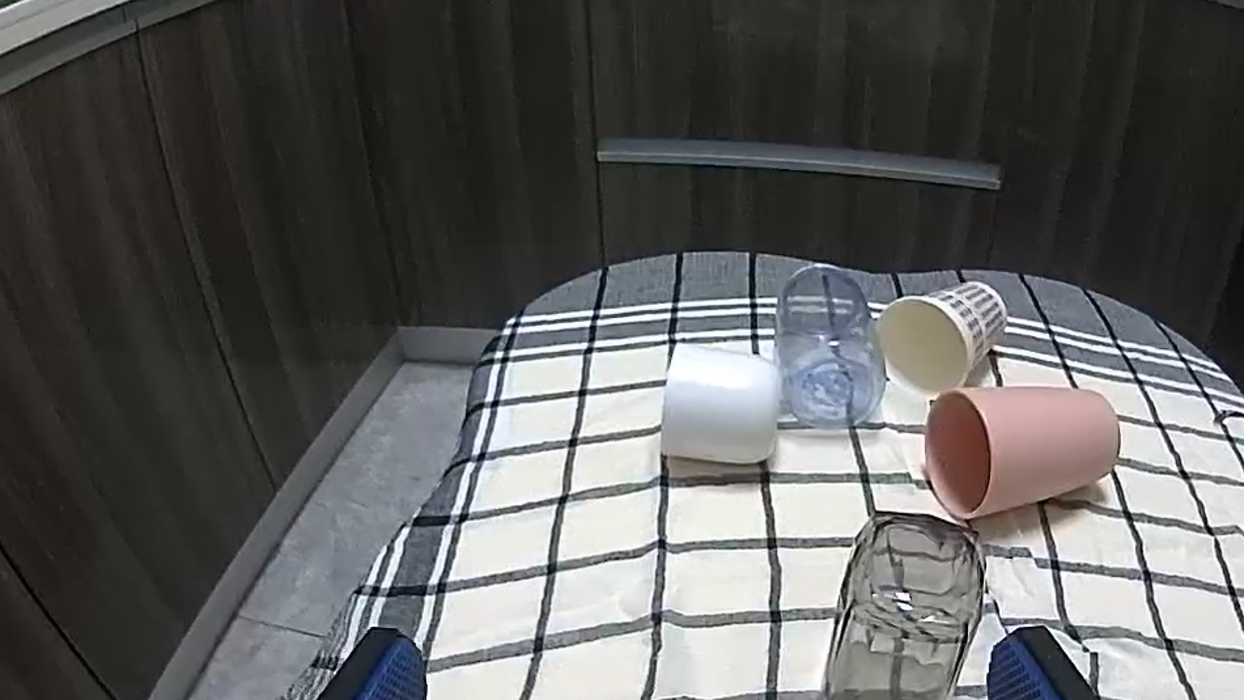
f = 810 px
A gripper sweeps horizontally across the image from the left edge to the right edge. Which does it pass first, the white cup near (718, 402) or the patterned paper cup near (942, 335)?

The white cup

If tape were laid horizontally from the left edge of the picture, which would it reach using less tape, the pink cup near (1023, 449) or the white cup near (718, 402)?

The white cup

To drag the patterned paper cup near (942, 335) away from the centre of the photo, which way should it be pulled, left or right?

Right

